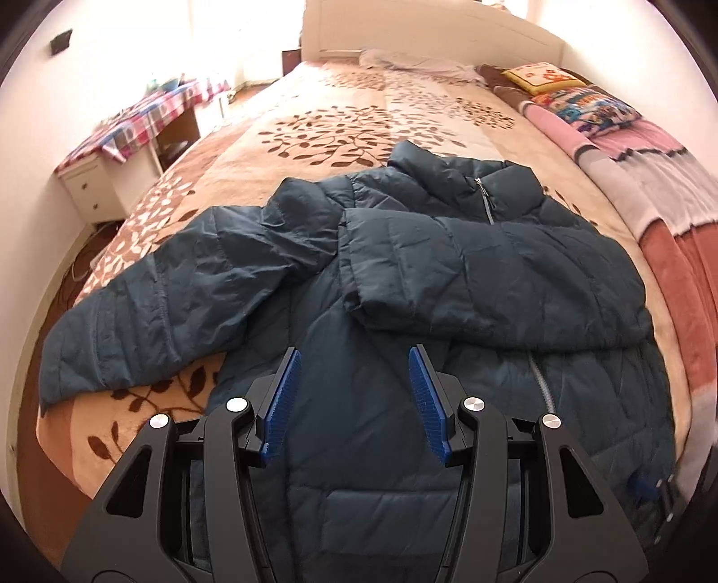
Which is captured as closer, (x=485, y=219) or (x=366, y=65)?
(x=485, y=219)

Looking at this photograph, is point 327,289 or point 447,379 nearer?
point 447,379

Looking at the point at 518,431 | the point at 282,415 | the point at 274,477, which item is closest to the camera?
the point at 518,431

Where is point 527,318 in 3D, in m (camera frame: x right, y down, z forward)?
(0.153, 0.028, 0.208)

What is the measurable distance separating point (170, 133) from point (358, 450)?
2.047m

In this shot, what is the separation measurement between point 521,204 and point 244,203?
0.403 m

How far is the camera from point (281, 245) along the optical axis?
0.786 feet

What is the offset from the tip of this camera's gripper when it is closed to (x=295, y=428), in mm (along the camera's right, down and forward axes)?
(-40, 60, 34)

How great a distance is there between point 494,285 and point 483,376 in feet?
0.262

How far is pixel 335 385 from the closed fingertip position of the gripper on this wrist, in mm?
63

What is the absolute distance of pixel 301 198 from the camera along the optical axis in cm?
28.8

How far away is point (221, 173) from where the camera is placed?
417 mm

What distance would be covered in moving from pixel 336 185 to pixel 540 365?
0.300 meters

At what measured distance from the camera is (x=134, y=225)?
0.359 metres

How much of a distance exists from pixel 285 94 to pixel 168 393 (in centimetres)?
92.6

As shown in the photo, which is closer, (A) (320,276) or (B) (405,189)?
(A) (320,276)

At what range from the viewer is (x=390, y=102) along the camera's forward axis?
2.180ft

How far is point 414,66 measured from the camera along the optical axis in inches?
42.35

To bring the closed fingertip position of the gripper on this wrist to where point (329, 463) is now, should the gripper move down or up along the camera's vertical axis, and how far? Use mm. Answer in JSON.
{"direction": "down", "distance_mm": 79}

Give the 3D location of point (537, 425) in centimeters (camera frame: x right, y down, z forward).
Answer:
(5.6, 4.2, 6.2)

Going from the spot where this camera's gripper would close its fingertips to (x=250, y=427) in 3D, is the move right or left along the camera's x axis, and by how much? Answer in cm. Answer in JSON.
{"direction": "left", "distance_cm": 3.1}

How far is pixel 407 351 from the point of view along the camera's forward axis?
0.200 m

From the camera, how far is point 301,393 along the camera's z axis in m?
0.179

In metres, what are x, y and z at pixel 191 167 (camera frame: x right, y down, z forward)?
(-0.341, -0.249, 0.454)

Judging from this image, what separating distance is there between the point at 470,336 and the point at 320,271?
14.0 centimetres

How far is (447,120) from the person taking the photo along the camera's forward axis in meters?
0.601

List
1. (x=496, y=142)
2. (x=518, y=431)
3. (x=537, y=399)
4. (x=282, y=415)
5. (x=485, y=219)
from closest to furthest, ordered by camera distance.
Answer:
(x=518, y=431)
(x=282, y=415)
(x=537, y=399)
(x=485, y=219)
(x=496, y=142)
